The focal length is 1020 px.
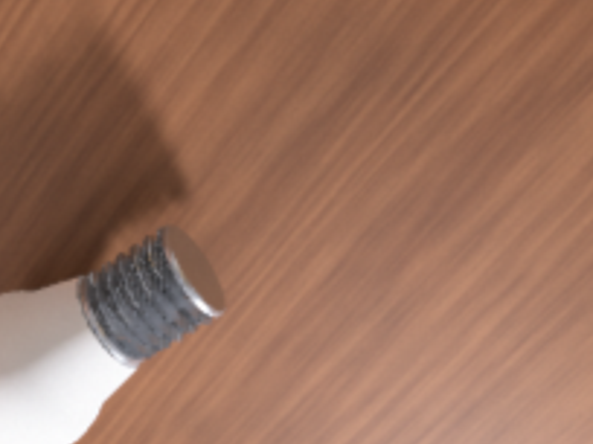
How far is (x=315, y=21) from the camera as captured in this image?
24.0cm

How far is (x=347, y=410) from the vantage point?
0.923 ft

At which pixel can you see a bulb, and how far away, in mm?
(71, 343), 231 mm

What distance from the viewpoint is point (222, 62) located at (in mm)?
242

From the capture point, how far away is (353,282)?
0.266 metres

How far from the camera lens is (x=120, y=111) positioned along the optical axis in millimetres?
246
